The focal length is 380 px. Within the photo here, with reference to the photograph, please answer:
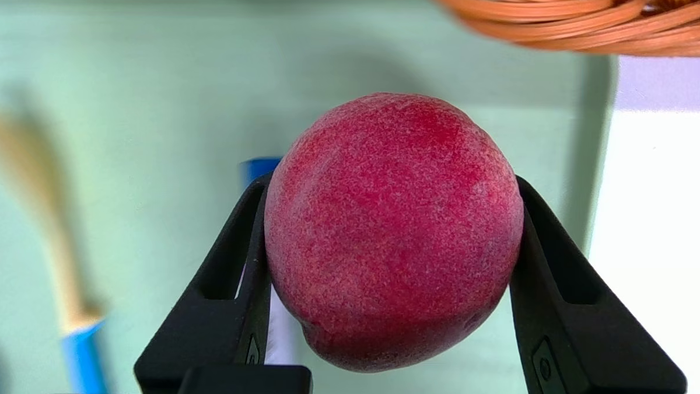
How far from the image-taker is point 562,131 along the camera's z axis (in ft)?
0.509

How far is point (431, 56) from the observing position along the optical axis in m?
0.156

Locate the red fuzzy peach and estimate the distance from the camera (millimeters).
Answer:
(391, 230), 86 millimeters

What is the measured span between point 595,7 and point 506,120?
4.8cm

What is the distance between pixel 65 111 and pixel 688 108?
27.0cm

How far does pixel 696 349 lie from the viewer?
16.3cm

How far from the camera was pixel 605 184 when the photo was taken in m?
0.158

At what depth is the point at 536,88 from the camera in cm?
15.4

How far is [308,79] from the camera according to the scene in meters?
0.164

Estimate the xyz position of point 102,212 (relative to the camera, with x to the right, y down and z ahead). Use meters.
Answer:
(-0.120, 0.008, 0.183)

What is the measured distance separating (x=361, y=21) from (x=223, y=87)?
0.066 metres

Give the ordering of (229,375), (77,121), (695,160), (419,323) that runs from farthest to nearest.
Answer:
(77,121) → (695,160) → (419,323) → (229,375)

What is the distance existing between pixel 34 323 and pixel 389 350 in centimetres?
20.6

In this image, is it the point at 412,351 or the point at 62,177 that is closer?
the point at 412,351

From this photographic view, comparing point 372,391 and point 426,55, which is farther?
point 372,391

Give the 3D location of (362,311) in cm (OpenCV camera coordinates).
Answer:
(0.3, 2.6, 8.6)

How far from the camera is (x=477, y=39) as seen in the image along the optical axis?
15.3cm

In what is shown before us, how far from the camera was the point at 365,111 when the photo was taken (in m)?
0.098
